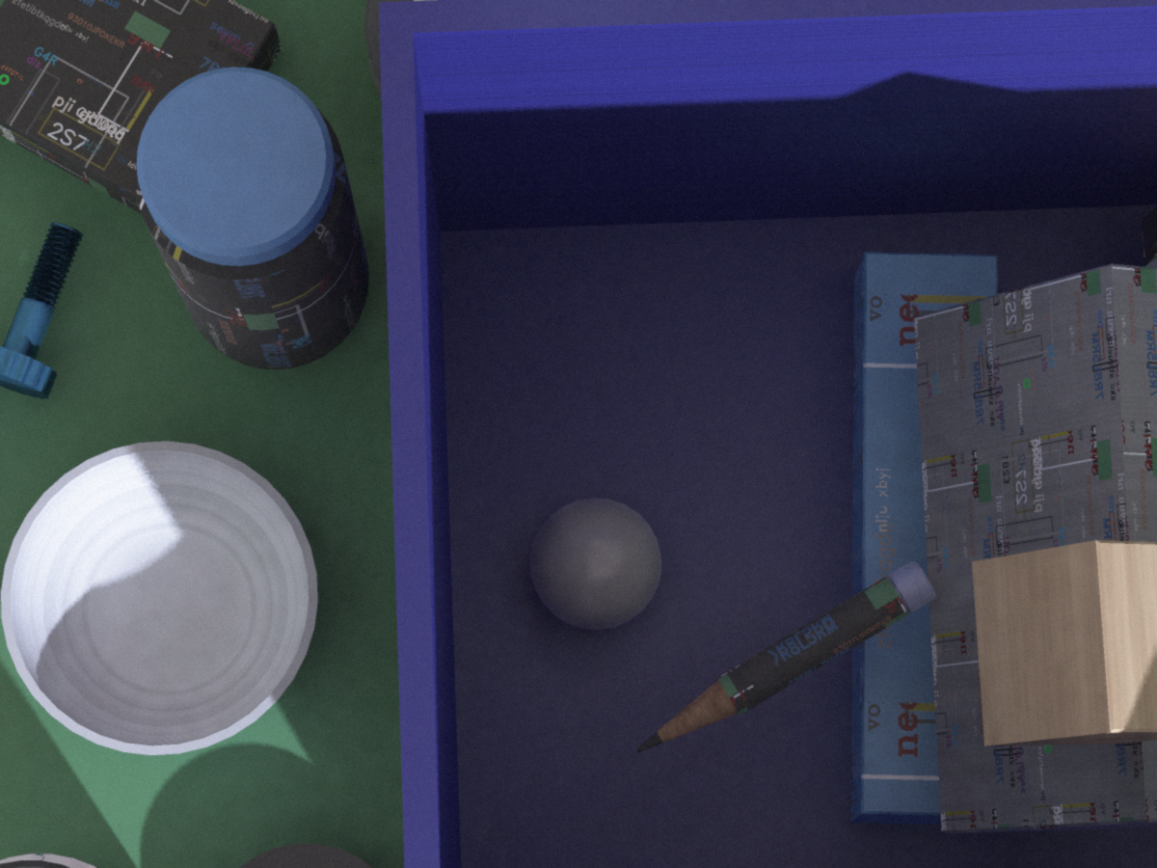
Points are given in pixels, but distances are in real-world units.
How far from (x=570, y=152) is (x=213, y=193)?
12.4 cm

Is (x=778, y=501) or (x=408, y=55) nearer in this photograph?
(x=408, y=55)

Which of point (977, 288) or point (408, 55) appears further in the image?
point (977, 288)

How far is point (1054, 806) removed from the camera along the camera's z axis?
97.5 centimetres

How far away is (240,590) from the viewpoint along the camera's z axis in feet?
3.59

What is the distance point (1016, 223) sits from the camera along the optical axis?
3.675ft

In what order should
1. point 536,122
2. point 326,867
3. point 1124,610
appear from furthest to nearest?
point 326,867
point 536,122
point 1124,610

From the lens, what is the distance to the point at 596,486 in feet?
3.62

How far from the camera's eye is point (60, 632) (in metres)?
1.08

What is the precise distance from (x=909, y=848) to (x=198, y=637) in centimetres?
24.4

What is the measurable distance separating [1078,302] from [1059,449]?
44 mm

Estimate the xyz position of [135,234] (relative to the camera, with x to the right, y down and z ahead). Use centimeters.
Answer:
(-15.0, -6.8, 112.0)

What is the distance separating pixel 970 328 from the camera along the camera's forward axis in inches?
40.02

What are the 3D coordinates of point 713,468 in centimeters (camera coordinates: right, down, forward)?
(4.5, 1.1, 110.3)

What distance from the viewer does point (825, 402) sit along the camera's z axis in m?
1.11

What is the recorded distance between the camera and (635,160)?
1041 millimetres

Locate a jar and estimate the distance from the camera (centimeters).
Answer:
[254,216], 96.4 centimeters

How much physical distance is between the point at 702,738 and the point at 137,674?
0.19m

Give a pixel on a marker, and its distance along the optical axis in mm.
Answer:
[803, 651], 1016 mm
